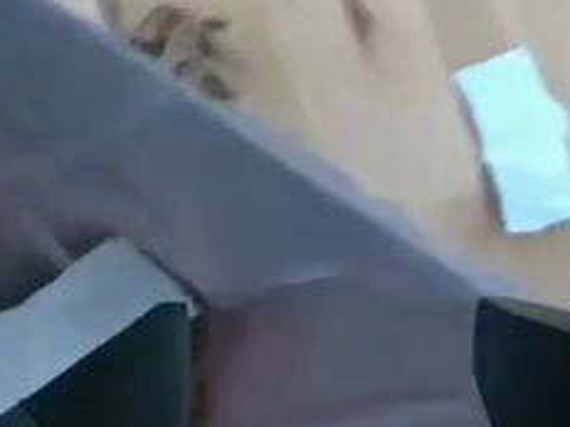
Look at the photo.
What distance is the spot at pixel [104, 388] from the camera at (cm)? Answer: It's roughly 7.9 cm from the lens.
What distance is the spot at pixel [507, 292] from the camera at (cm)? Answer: It's roughly 44.3 cm from the lens.
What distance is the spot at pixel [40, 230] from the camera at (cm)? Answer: It's roughly 29.1 cm from the lens.
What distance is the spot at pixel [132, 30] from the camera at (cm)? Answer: It's roughly 42.3 cm from the lens.
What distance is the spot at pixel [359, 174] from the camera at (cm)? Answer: It's roughly 43.7 cm from the lens.
